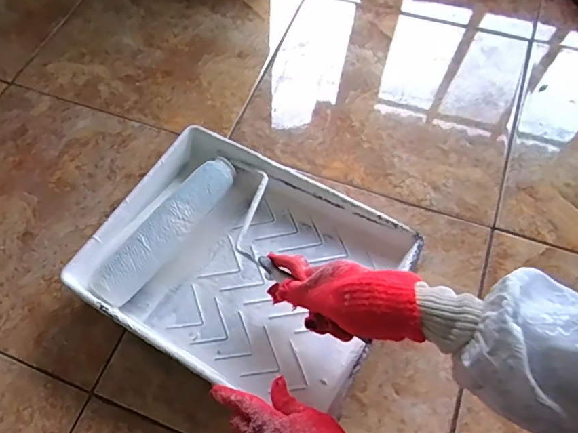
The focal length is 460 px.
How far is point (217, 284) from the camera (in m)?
0.542
